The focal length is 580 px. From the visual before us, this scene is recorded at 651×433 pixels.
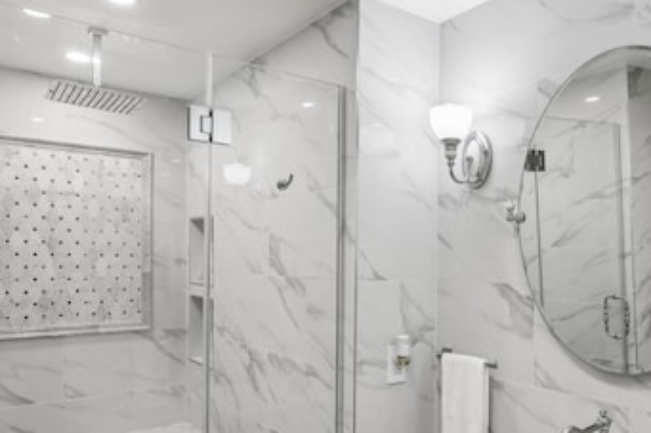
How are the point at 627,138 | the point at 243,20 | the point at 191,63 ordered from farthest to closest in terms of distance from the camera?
the point at 243,20 → the point at 191,63 → the point at 627,138

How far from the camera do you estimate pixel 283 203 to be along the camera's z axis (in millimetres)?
2139

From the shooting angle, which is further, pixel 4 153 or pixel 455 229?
pixel 455 229

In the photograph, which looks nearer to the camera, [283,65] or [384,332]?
[384,332]

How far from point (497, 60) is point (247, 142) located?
0.95 meters

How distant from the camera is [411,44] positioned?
7.56 ft

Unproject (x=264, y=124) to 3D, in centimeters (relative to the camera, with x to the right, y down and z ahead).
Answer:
(-20, -31, 210)

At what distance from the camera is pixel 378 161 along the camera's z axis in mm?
2189

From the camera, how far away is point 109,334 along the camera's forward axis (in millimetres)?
1824

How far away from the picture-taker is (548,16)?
1.94 meters

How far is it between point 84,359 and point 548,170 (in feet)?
5.13

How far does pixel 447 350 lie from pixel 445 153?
2.52 ft

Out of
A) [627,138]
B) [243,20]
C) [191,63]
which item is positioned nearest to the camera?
[627,138]

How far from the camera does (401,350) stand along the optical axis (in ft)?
7.13

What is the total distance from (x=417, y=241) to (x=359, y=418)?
0.71 m

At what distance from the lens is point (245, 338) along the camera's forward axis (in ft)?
6.70

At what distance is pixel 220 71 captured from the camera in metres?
2.02

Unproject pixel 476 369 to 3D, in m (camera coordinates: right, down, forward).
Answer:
(0.55, 0.56, 2.01)

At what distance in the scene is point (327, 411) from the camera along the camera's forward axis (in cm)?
216

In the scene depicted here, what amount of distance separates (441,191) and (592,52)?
770mm

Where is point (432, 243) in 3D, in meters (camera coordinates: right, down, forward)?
(0.44, 0.11, 2.30)

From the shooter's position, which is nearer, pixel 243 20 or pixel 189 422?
pixel 189 422

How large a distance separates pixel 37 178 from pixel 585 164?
5.25ft
